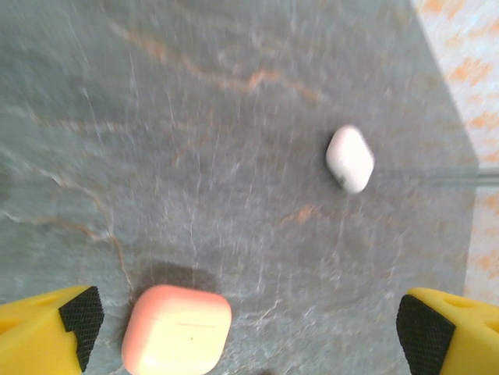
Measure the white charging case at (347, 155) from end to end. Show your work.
True size ≈ 5.9 cm
Endpoints: (334, 133), (365, 186)
Size in the image = √((365 − 334)² + (186 − 133)²) = 61 px
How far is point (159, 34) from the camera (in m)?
0.167
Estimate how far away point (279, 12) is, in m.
0.232
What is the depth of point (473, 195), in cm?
65.6
